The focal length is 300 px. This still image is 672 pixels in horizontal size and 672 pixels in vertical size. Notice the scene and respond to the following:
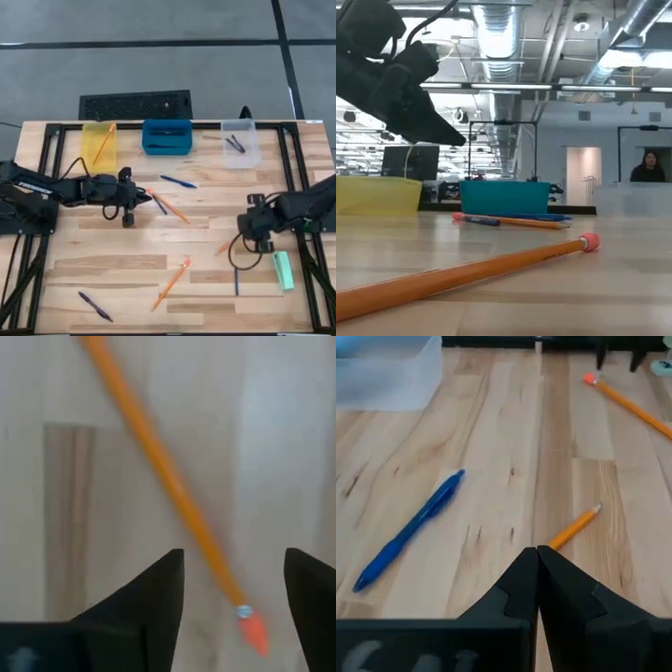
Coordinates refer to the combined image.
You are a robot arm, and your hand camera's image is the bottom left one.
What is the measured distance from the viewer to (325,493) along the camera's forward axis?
0.137 metres

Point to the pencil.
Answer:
(169,480)

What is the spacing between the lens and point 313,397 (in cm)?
13.1

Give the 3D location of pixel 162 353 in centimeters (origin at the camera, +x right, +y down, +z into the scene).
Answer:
(-0.2, -6.4, 13.0)

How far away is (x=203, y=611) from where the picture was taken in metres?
0.148

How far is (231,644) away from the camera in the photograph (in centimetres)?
15.0

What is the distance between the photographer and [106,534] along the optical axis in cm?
14.3

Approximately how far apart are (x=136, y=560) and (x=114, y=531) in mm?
17

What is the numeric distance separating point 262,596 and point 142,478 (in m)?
0.083

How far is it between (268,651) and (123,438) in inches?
5.04

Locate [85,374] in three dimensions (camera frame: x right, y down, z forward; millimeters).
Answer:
(-35, -55, 133)

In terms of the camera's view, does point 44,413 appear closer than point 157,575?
No

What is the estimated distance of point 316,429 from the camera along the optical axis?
0.436 ft

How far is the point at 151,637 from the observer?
0.062m

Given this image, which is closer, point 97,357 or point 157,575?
point 157,575

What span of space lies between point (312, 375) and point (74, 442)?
11.0 centimetres

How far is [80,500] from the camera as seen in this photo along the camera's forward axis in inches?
5.55
